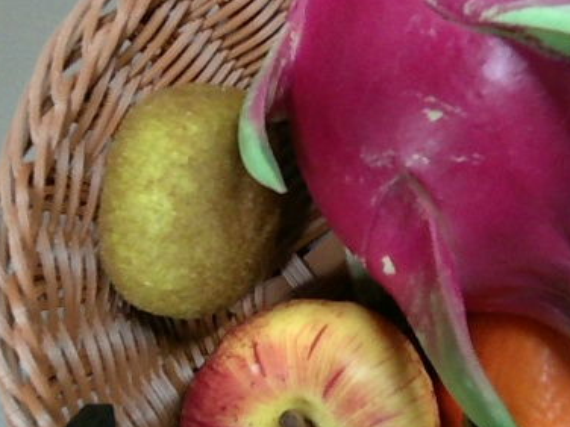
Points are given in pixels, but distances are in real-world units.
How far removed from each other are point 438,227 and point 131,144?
0.083 metres

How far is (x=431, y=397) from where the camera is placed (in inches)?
5.89

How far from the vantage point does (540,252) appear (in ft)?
0.410

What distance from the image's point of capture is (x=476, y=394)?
4.51 inches

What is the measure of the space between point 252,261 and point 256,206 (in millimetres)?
17

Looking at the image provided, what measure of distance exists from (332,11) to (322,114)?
0.026 meters

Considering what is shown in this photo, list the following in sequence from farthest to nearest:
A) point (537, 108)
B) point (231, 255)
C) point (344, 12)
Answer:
point (231, 255) → point (344, 12) → point (537, 108)

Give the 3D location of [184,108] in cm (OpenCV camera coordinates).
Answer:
(-2.7, -2.8, 15.9)

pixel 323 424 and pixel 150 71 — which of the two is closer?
pixel 323 424

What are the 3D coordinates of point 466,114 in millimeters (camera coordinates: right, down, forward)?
(37, -20, 119)

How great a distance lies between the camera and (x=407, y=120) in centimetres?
12.3

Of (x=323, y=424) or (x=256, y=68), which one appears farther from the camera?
(x=256, y=68)

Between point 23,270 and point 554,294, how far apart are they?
13.2 cm

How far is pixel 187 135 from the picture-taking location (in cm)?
15.5

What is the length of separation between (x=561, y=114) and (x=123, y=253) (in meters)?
0.114

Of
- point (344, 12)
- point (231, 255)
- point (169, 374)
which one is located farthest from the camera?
point (169, 374)

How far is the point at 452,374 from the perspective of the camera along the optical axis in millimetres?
121

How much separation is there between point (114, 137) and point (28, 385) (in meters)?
0.074

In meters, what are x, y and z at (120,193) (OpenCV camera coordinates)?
(-0.043, -0.005, 0.158)

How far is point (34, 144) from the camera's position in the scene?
0.165 meters

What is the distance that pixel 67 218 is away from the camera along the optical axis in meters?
0.172

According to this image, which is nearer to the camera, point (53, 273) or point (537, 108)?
point (537, 108)

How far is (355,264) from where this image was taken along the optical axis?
19.9cm
